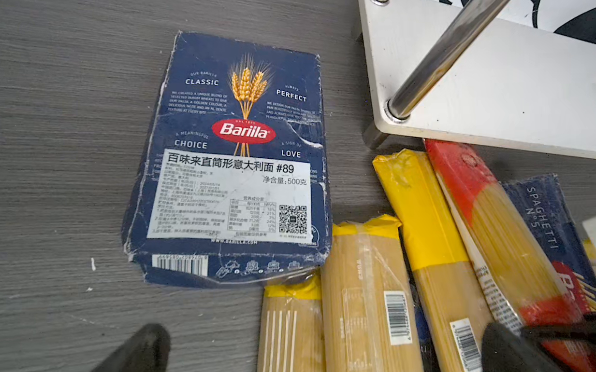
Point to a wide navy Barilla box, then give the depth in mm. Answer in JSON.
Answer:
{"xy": [240, 162], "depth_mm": 264}

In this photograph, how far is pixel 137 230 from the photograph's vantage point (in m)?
0.229

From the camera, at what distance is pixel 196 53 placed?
0.965 feet

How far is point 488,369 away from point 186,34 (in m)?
0.319

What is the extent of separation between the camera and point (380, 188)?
1.223 ft

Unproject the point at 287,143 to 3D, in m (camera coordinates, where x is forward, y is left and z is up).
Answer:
(0.277, 0.007, 0.035)

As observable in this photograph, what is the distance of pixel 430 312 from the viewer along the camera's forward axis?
0.292 metres

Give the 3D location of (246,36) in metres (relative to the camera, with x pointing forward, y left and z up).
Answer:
(0.399, 0.063, 0.177)

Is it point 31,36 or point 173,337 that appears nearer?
point 173,337

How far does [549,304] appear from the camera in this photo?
27.6 cm

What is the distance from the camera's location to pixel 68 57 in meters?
0.335

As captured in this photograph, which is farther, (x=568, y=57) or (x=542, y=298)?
(x=568, y=57)

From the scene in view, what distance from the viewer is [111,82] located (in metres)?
0.337

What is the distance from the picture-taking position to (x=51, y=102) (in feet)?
1.036

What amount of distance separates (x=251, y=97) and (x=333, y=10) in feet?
0.839

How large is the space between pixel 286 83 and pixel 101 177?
18.5 cm

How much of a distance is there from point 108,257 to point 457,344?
301mm

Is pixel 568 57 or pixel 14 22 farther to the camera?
pixel 568 57
